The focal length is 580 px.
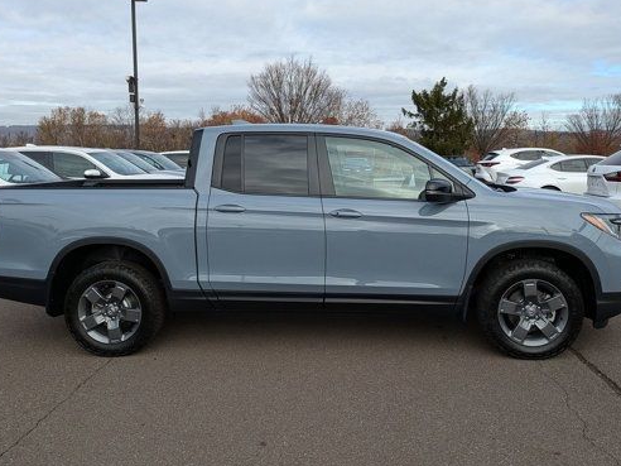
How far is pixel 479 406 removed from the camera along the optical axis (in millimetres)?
3749

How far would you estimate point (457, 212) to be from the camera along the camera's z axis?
4.35m

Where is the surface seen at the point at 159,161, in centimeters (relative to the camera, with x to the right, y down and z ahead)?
(-428, -205, 1642)

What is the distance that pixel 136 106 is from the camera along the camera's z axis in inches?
807

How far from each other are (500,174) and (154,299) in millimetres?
11019

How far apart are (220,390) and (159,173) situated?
763 cm

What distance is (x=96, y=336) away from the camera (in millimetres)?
4673

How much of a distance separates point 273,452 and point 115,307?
2.03 m

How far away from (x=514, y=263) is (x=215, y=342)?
2.55m

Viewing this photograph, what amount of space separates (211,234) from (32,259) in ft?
4.77

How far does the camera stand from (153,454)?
10.8 feet

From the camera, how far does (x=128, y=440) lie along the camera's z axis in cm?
343

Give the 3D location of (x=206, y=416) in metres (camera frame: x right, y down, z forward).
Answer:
(-0.65, 1.15, 3.69)

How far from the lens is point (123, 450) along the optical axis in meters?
3.32

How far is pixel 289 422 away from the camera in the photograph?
3.59 metres

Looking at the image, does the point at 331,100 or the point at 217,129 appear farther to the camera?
the point at 331,100

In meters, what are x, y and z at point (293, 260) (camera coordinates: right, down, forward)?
(-0.13, 0.21, 4.44)

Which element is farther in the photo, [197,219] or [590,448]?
[197,219]

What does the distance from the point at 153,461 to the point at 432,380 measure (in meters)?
1.97

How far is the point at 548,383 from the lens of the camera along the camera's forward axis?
4.07 metres

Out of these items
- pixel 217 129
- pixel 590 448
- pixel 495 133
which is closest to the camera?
pixel 590 448

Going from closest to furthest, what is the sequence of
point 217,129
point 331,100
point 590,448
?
point 590,448 < point 217,129 < point 331,100
